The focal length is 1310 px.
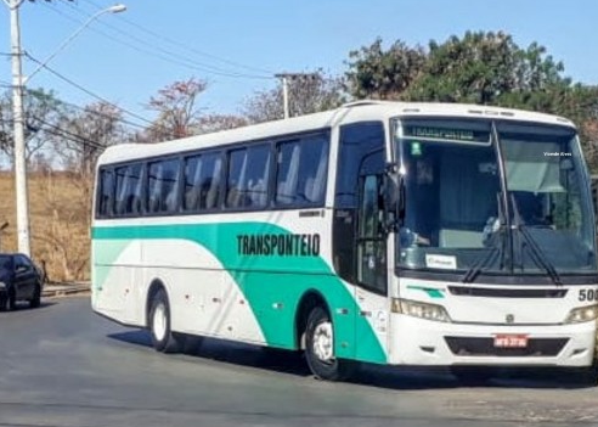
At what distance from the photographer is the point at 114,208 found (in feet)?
76.1

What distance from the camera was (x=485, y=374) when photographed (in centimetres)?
1684

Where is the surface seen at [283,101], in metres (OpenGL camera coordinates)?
(-0.71, 5.25, -61.60)

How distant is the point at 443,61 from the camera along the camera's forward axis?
4161cm

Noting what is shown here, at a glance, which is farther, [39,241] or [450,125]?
[39,241]

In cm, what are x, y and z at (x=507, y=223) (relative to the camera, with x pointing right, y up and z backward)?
(233, -11, -1465)

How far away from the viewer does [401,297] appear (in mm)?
14530

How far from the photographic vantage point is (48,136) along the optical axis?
2682 inches

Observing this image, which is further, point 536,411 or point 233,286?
point 233,286

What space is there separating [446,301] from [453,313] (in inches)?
6.3

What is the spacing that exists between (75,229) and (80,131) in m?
5.16

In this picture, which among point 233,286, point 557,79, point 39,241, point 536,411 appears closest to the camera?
point 536,411

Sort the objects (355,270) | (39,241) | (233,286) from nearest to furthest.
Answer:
(355,270)
(233,286)
(39,241)

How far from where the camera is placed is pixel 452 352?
47.6 ft

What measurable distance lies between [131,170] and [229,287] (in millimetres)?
4468

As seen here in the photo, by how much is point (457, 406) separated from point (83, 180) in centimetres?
4989

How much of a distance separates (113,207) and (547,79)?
2114 centimetres

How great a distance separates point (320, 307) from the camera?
53.6 feet

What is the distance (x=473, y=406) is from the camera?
13.5 metres

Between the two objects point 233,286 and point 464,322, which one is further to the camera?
point 233,286

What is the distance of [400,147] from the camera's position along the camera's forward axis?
48.4ft

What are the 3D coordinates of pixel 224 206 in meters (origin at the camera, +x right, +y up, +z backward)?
(-1.08, 0.11, -18.96)

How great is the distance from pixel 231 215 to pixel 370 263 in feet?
13.1
